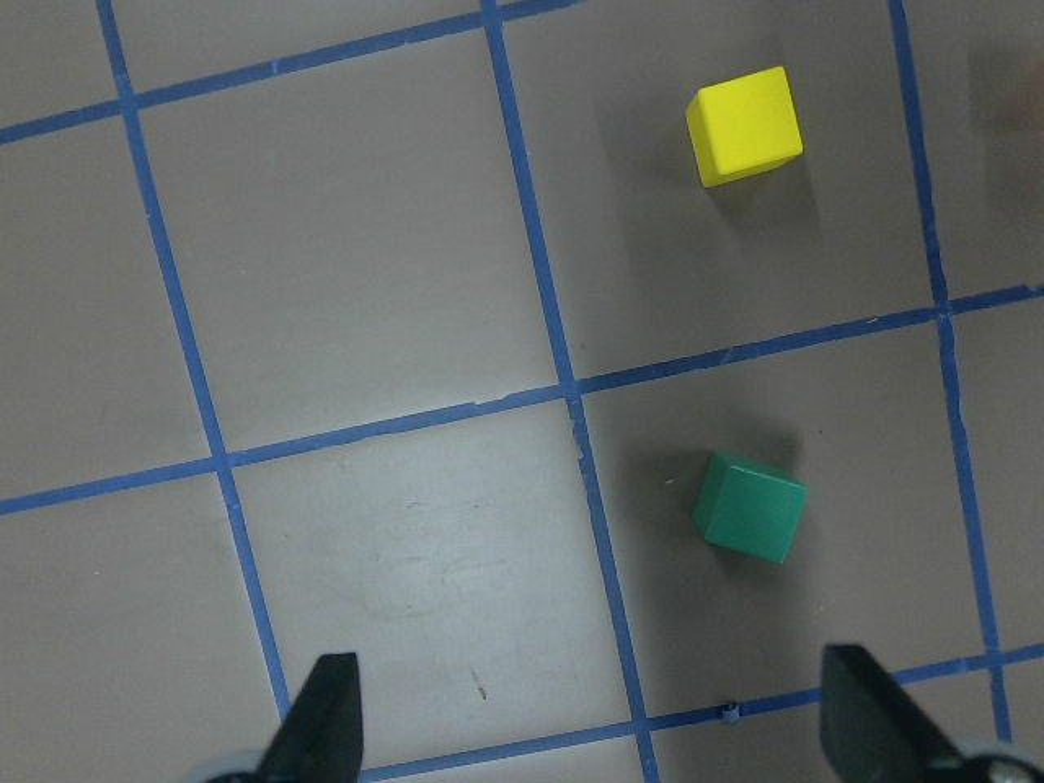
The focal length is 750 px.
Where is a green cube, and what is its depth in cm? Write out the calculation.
Location: (751, 506)
Edge pixels: (699, 492), (799, 523)
Apparent size = sqrt((799 - 699)^2 + (523 - 492)^2) = 105 px
Actual size ≈ 6.3 cm
Distance = focal length * actual size / apparent size = 750 * 6.3 / 105 = 45.0 cm
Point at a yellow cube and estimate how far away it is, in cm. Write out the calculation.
Location: (747, 124)
Edge pixels: (692, 142), (794, 113)
Apparent size = sqrt((794 - 692)^2 + (142 - 113)^2) = 106 px
Actual size ≈ 5.9 cm
Distance = focal length * actual size / apparent size = 750 * 5.9 / 106 = 41.7 cm
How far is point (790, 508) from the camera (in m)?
0.452
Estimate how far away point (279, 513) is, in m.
0.510
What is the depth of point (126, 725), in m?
0.532
